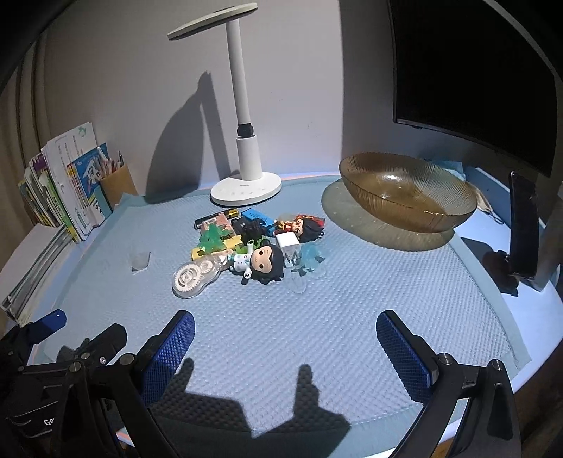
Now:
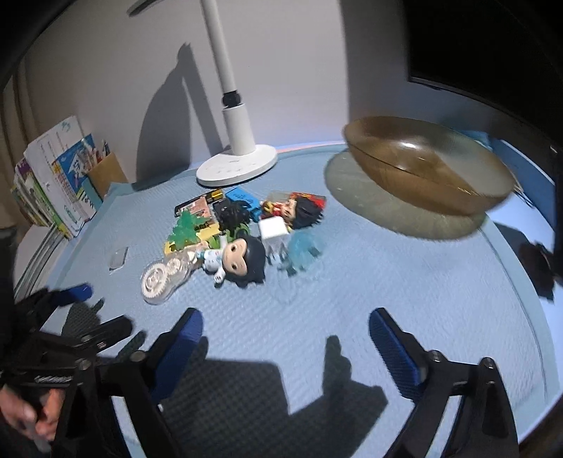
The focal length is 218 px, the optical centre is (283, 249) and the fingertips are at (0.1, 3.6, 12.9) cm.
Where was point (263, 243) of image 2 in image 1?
[282, 250]
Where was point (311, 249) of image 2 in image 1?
[316, 256]
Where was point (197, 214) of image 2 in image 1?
[222, 227]
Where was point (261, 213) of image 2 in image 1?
[275, 229]
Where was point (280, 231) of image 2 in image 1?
[293, 242]
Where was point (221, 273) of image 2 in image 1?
[249, 272]
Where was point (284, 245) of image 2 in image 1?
[297, 253]
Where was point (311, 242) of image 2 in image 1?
[317, 252]
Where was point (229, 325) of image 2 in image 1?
[256, 311]
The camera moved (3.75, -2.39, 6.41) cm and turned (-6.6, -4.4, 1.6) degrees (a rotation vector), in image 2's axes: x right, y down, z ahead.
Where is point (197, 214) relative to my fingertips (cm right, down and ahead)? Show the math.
In image 1: (222, 227)
Lens distortion: too large to triangulate
Depth by eye ≈ 26.5 cm
Right of the camera ≈ -11.2 cm
Down from the camera ≈ -4.5 cm
From the fingertips = (right, down, depth) - fingertips = (-11.2, -4.5, 26.5) - (0.1, 3.6, 12.9) = (-11.3, -8.1, 13.6) cm
Between the fingers? no
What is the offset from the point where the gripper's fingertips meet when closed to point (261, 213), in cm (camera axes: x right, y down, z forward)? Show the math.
In image 1: (275, 229)
Lens distortion: small
With the camera's turn undone = (275, 229) rotated by (6.6, 4.4, -1.6) degrees = (291, 203)
Shift in x = 291 - 261 = 30 px
Pixels from centre = 291 - 283 = 8 px
Depth = (focal length · move right - pixels from centre · move ahead) / shift = (218 · 3.75 - 8 · 6.41) / 30 = (817.5 - 51.28) / 30 = 766.22 / 30 = 25.5 cm
Right of the camera = (x - centre x) · depth / focal length = (261 - 283) · 25.5 / 218 = -2.6 cm
Down from the camera = (y - centre y) · depth / focal length = (213 - 249) · 25.5 / 218 = -4.2 cm
From the fingertips = (right, down, depth) - fingertips = (-2.6, -4.2, 25.5) - (0.1, 3.6, 12.9) = (-2.7, -7.8, 12.6) cm
Between the fingers? no
